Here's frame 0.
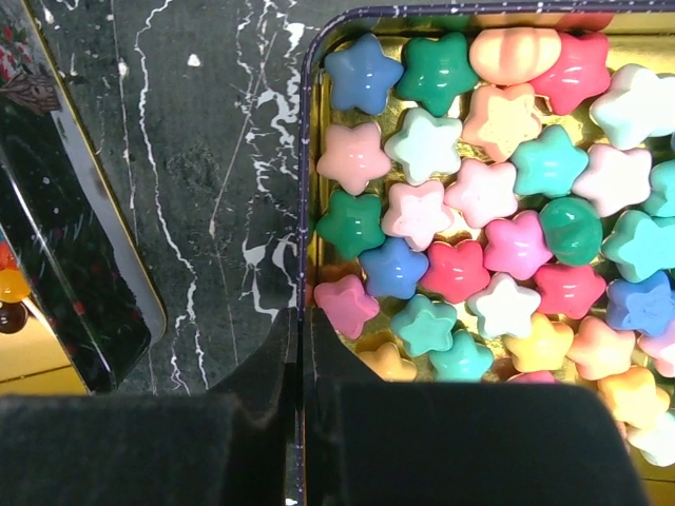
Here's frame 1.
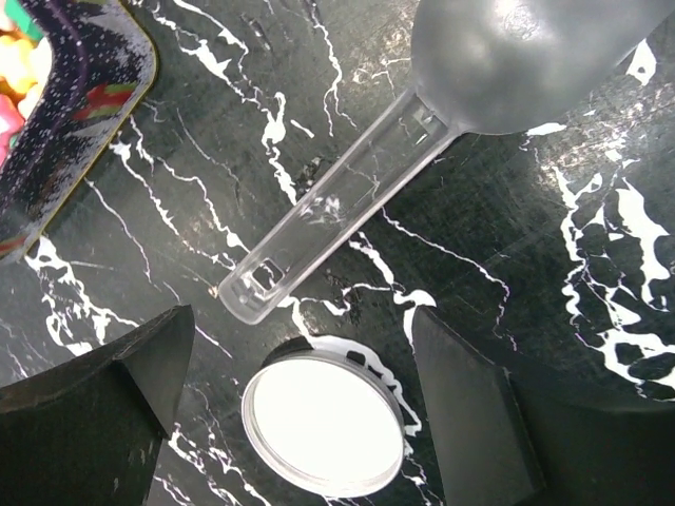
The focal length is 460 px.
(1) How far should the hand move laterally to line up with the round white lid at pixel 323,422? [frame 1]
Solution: right 9mm
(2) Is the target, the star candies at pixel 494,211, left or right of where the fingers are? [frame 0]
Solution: right
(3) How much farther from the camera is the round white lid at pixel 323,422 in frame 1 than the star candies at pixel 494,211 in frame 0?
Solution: 89mm
